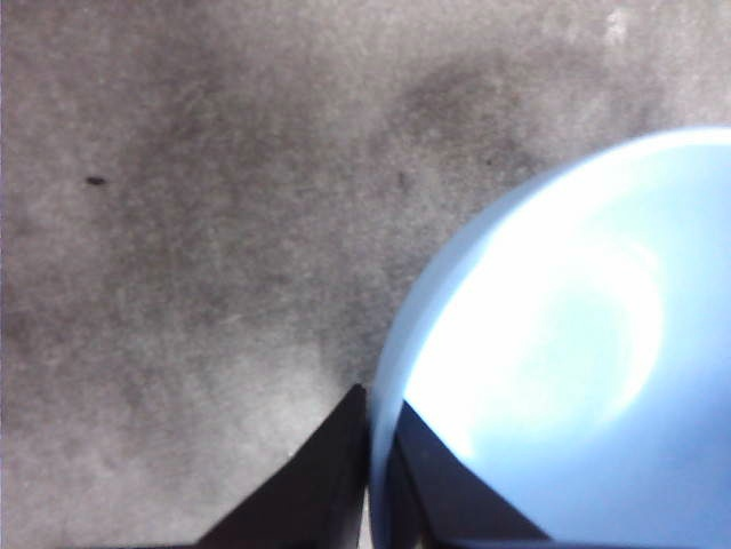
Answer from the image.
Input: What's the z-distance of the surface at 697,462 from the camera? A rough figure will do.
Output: Approx. 164 millimeters.
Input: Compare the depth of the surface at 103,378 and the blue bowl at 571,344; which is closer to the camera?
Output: The surface at 103,378.
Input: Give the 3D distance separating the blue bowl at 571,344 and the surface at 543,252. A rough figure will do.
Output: Approx. 35 millimeters.
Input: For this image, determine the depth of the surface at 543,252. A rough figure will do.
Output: Approx. 157 millimeters.
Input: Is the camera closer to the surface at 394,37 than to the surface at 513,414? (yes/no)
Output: Yes.
